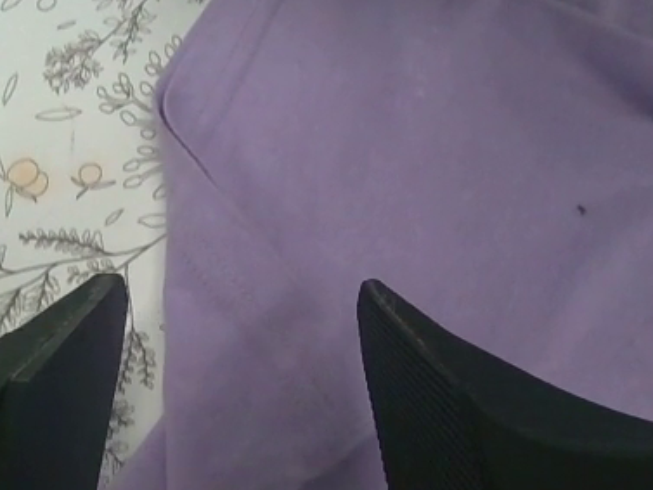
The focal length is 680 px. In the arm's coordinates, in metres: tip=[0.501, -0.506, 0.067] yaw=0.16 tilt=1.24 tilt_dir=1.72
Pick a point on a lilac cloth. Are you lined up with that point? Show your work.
Lilac cloth: at (536, 151)
Spot straight below the gripper: (235, 330)
Gap right in the picture: about 0.087 m
Gap up in the picture: about 0.050 m
Picture right, in the arm's axes = (cos(yaw), sin(yaw)) = (cos(0.16), sin(0.16)) = (0.987, 0.159)
Picture up, in the arm's axes = (-sin(yaw), cos(yaw)) = (-0.159, 0.987)
Move = gap right * picture right + gap up * picture up = 0.087 * (0.987, 0.159) + 0.050 * (-0.159, 0.987) = (0.078, 0.063) m
Goal = tip + move = (0.501, -0.506) + (0.078, 0.063) = (0.579, -0.443) m
Length of the move = sqrt(0.078^2 + 0.063^2) = 0.100 m
Lined up (within 0.02 m)? 0.100 >= 0.02, so no
